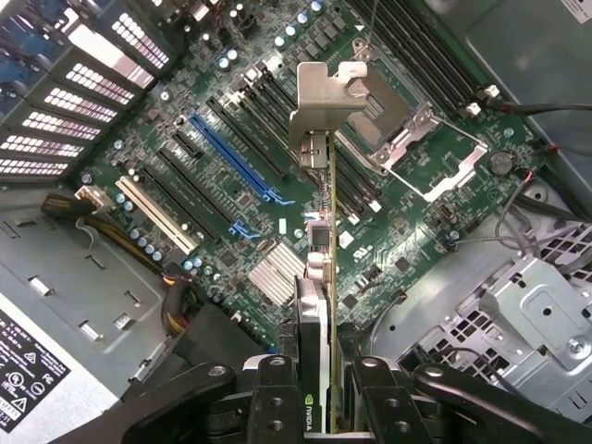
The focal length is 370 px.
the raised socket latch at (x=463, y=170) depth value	27 centimetres
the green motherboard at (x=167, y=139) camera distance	31 centimetres
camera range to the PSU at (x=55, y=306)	21 centimetres
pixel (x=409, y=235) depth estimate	33 centimetres
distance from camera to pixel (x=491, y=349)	29 centimetres
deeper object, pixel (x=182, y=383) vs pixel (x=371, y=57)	Pixel (x=371, y=57)
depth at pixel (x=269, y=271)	32 centimetres
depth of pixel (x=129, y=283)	28 centimetres
